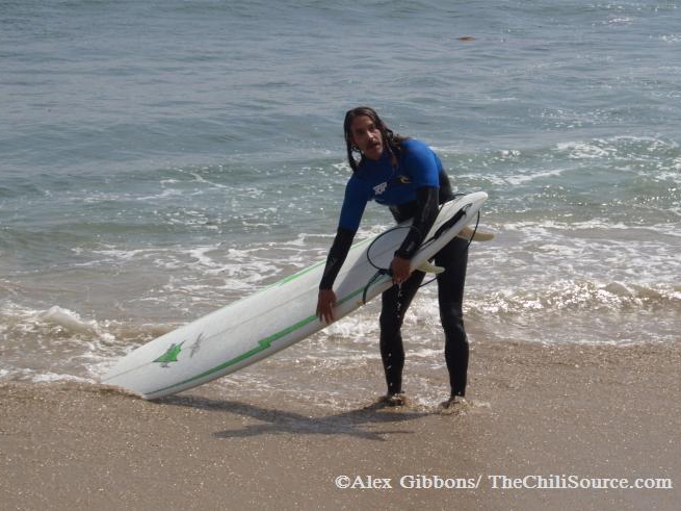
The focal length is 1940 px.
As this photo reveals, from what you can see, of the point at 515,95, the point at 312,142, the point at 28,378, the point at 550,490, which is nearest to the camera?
the point at 550,490

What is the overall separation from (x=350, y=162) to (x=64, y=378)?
2.41 meters

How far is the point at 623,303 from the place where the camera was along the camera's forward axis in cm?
1277

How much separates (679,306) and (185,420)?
481 cm

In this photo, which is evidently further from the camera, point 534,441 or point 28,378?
point 28,378

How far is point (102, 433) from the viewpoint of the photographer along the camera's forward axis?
8346mm

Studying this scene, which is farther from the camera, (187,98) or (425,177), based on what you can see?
(187,98)

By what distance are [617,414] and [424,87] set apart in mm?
21621

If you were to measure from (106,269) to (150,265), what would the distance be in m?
0.37

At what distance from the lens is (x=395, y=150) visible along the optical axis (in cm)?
830

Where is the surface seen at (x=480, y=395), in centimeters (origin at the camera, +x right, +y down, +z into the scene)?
(69, 69, 950)

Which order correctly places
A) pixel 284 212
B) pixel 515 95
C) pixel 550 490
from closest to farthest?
pixel 550 490
pixel 284 212
pixel 515 95

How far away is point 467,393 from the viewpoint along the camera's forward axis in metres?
9.57

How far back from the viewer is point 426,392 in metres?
9.67

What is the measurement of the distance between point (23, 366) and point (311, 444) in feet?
9.04

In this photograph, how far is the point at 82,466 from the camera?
25.2ft

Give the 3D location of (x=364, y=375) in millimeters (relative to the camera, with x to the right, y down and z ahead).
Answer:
(127, 635, 10281)

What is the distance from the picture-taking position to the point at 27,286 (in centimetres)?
1383

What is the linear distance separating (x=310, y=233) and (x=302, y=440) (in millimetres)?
8667

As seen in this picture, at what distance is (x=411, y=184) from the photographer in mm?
8468

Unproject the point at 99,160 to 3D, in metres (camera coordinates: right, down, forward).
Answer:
(-2.74, -1.07, 21.99)

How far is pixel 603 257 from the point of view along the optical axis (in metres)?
15.1

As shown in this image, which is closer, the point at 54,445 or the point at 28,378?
the point at 54,445
